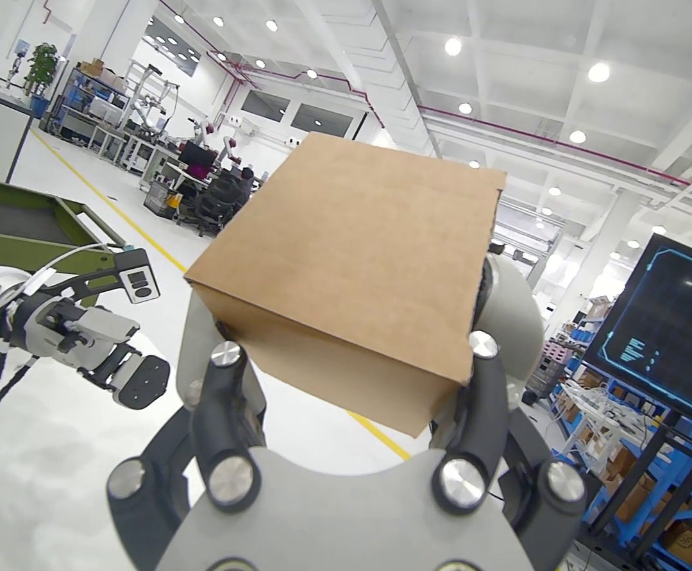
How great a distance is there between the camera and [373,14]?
365.9 centimetres

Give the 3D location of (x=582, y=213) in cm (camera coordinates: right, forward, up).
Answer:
(457.7, 560.7, 139.8)

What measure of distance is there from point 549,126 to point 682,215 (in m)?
2.442

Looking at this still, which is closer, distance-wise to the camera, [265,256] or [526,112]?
[265,256]

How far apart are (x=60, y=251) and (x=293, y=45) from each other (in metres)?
6.742

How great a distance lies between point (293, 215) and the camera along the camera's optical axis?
9.7cm

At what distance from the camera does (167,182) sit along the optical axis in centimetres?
461.3

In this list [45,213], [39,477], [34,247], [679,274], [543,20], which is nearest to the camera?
[39,477]

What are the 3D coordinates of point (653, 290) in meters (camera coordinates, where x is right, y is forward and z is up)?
(1.473, 1.340, -0.032)

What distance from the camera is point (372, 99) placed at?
5.212 meters

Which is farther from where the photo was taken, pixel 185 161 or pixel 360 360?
pixel 185 161

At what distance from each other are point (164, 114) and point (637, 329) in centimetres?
776.7

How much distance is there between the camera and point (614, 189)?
15.141ft

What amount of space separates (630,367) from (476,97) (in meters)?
4.959

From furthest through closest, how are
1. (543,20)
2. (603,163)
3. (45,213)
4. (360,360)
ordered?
(603,163), (543,20), (45,213), (360,360)

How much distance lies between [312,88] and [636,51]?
5.829 meters

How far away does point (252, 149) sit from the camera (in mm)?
6991

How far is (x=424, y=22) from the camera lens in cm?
403.3

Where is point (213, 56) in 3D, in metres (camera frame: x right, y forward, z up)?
(-3.117, 6.729, 5.271)

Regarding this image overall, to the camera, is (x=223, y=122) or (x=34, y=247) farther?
(x=223, y=122)

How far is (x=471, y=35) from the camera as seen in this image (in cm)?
384.8

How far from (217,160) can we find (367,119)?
341.5cm

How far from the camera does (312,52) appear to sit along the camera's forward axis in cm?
551.2
